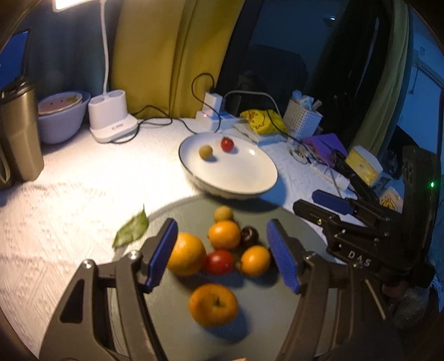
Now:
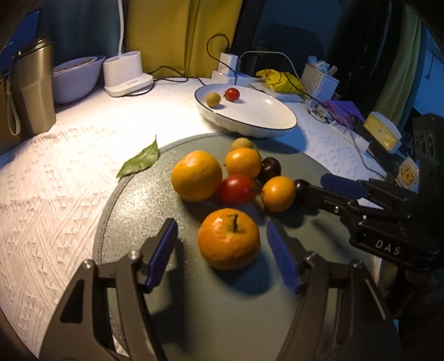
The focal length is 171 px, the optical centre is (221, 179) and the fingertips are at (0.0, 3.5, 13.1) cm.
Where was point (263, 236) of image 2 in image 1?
[242, 300]
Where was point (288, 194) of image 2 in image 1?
[264, 262]
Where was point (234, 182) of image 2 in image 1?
[216, 259]
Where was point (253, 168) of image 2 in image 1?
[233, 241]
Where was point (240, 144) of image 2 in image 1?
[222, 215]
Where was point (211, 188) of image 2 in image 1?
[198, 266]
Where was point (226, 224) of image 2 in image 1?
[210, 300]
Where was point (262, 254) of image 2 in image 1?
[242, 311]
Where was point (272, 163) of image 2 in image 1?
[250, 234]
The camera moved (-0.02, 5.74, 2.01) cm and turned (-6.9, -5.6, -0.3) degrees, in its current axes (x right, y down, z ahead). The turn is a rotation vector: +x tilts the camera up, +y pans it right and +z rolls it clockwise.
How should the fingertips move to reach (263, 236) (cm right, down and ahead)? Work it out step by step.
Match in image 1: (242, 300)
Lens distortion: too large to triangulate
Depth ≈ 14.2 cm
Right of the camera ≈ 3.7 cm
Down from the camera ≈ 5.1 cm
From the fingertips = (right, down, depth) − fingertips = (3.7, 5.1, 14.2) − (0.0, 3.5, 13.1) = (3.7, 1.6, 1.1) cm
Would the fingertips close on that exact spot? no
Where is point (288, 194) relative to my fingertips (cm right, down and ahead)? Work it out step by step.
Match in image 1: (264, 262)
Lens distortion: too large to triangulate
Depth ≈ 14.6 cm
Right of the camera ≈ 6.2 cm
Down from the camera ≈ 1.4 cm
From the fingertips = (right, down, depth) − fingertips = (6.2, 1.4, 14.6) − (0.0, 3.5, 13.1) = (6.2, -2.1, 1.5) cm
Would the fingertips close on that exact spot? no
